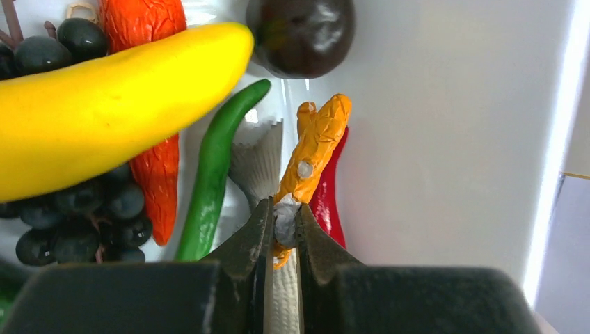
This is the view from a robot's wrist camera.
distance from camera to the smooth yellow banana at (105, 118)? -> I'd estimate 9.7 cm.
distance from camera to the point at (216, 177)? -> I'd estimate 17.2 cm.
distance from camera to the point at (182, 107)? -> I'd estimate 11.7 cm.
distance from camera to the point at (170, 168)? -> I'd estimate 15.8 cm.
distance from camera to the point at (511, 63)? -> I'd estimate 13.3 cm.
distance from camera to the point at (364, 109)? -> I'd estimate 20.3 cm.
